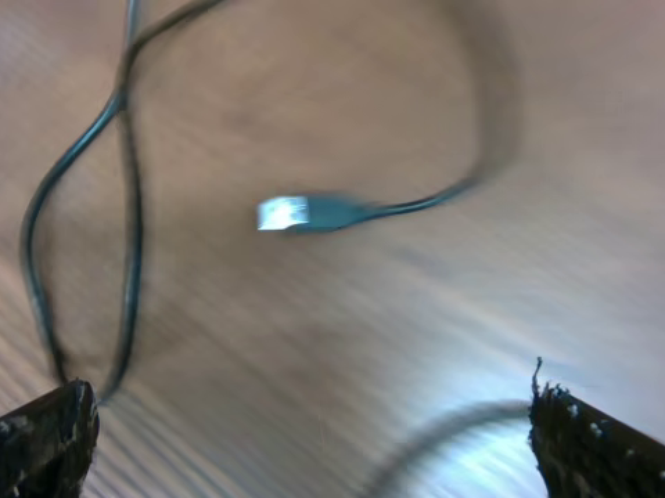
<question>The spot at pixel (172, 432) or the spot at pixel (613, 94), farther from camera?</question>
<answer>The spot at pixel (613, 94)</answer>
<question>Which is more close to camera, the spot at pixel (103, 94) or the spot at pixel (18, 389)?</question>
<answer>The spot at pixel (18, 389)</answer>
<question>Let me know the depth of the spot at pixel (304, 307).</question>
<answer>19.8 cm</answer>
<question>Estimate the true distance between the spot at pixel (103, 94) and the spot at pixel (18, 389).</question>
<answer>14.2 cm</answer>
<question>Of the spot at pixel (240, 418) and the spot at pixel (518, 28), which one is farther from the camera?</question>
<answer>The spot at pixel (518, 28)</answer>
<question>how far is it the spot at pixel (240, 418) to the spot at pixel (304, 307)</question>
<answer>5.3 cm</answer>
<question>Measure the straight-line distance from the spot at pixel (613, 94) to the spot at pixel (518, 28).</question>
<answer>5.8 cm</answer>
